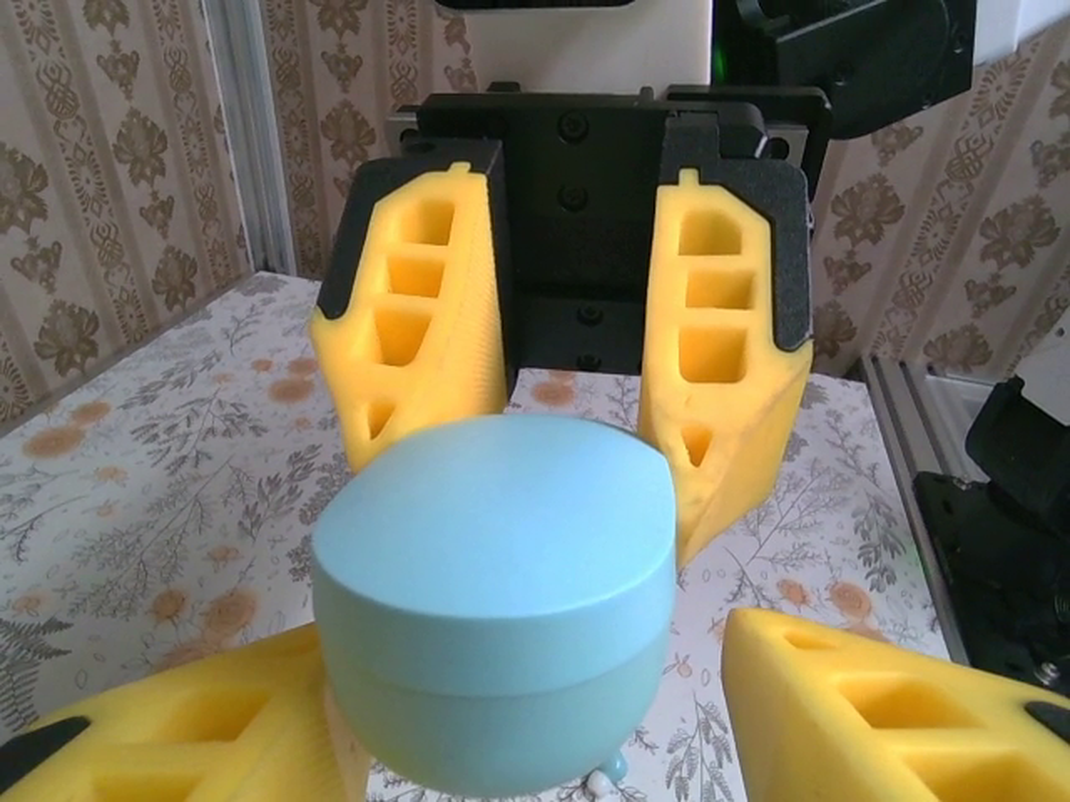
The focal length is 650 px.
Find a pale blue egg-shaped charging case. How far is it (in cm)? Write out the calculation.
Position in the image: (495, 568)
Edge pixels: (315, 605), (672, 605)
Size in the image = 672 − 315 = 357 px
True size ≈ 3.5 cm
Depth = focal length × true size / size in the image = 650 × 3.5 / 357 = 6.4 cm
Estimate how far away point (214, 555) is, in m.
0.428
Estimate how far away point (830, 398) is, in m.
0.644
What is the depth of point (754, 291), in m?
0.103
